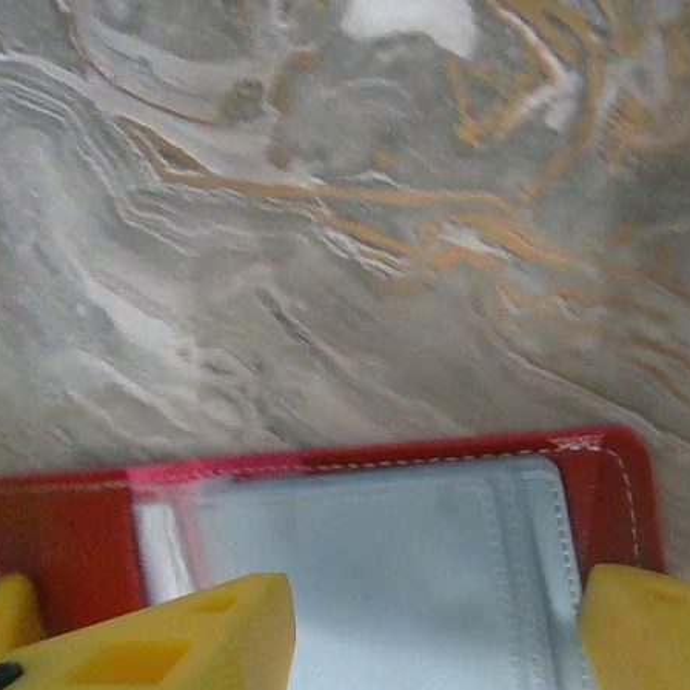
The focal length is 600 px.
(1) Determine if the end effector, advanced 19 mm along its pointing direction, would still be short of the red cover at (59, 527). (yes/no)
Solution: yes
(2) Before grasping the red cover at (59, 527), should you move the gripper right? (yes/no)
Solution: no
